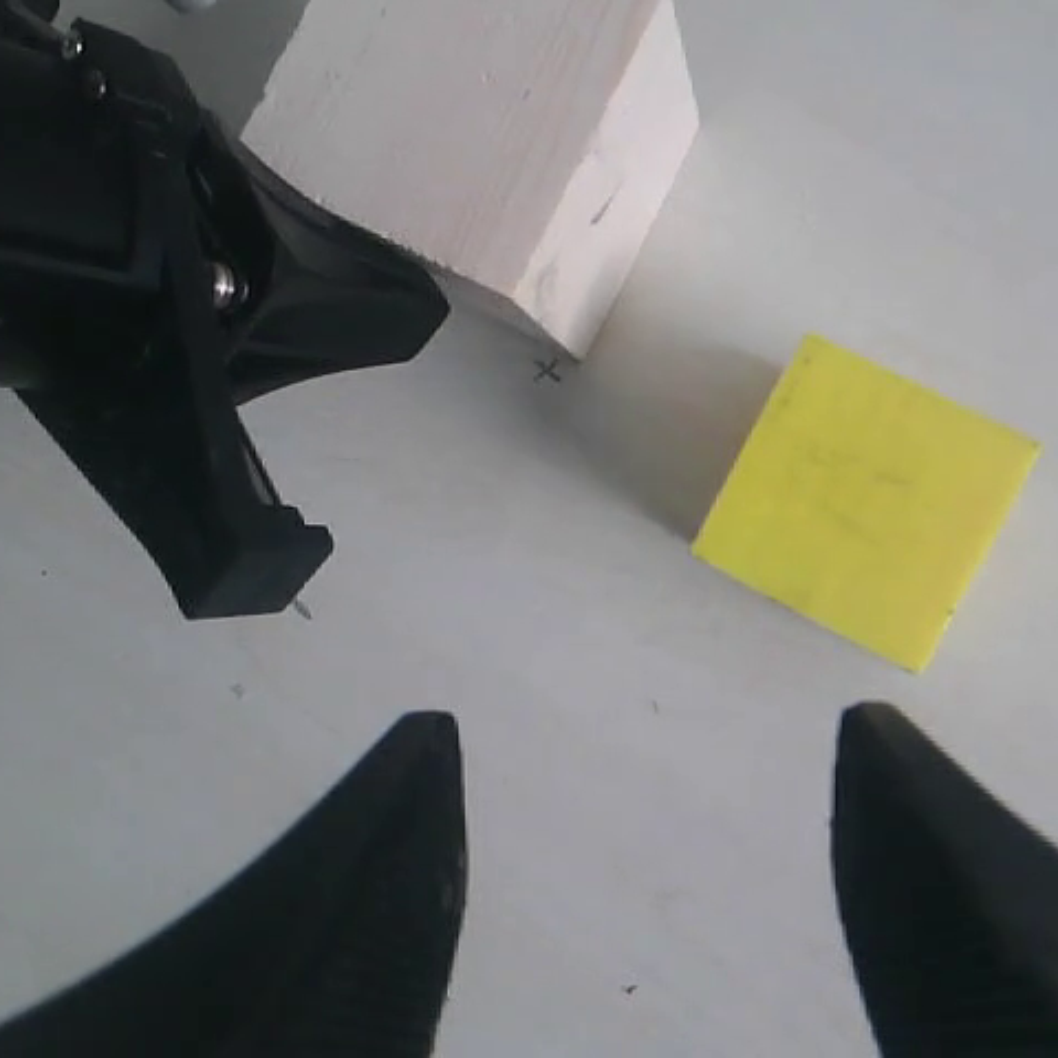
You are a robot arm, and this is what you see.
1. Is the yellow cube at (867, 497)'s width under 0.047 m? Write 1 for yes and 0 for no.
0
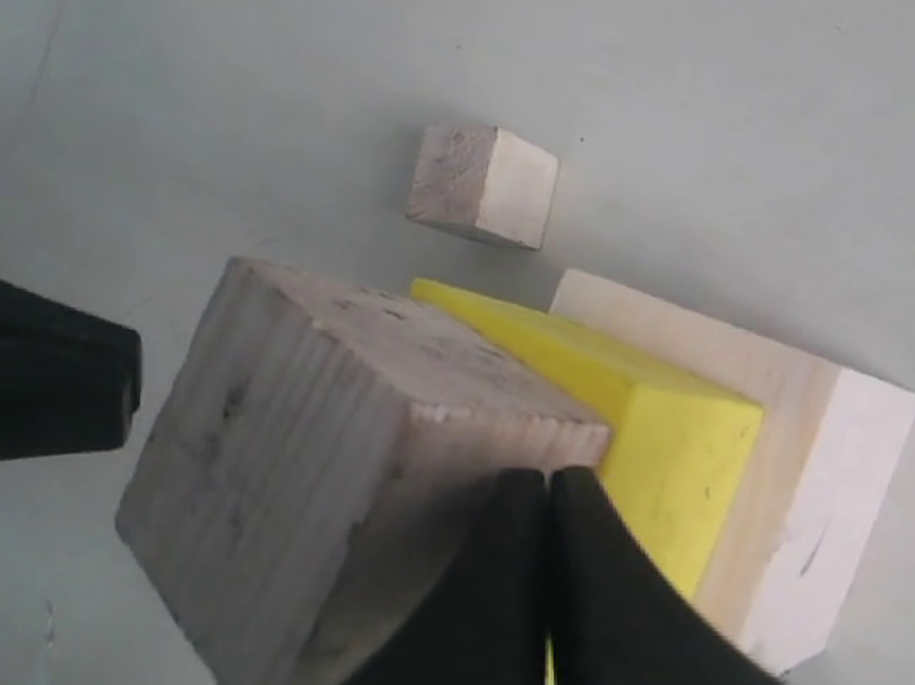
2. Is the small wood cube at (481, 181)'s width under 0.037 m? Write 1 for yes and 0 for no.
0
